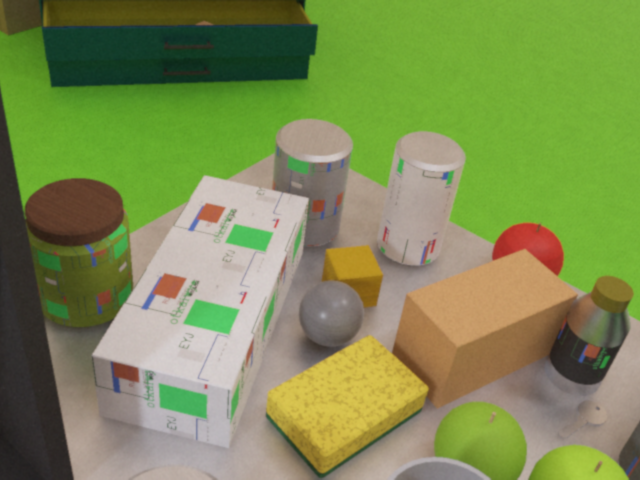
Prompt: Which is further into the scene, the point at column 520, row 85 or the block located at column 355, row 271? Return JSON.
Response: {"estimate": "point at column 520, row 85"}

Prompt: Compute the norm of the vector from the bottle located at column 590, row 337 to the box located at column 481, row 325. Use millimeters. A rough figure will do. Return JSON.
Response: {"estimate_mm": 93}

Prompt: Estimate the true distance between the point at column 58, row 267 and the block located at column 355, row 271. Use millimeters. A rough figure will do. Return JSON.
Response: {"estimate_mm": 251}

Prompt: Could you estimate how far the box located at column 481, row 325 is from the camera? Use millimeters. A rough figure will do. Return JSON.
Response: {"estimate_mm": 573}

Prompt: How far is the bottle located at column 590, row 337 from me, looking through this camera? Use millimeters. A rough figure will do. Return JSON.
Response: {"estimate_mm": 587}

